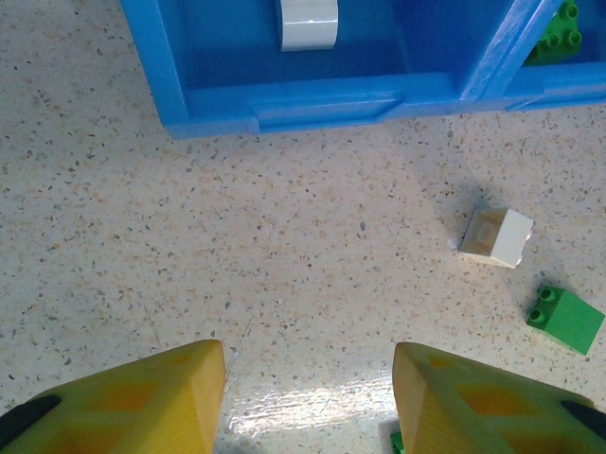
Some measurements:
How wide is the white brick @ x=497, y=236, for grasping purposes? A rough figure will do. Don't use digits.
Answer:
four centimetres
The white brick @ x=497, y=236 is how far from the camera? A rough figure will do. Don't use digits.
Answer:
twenty-one centimetres
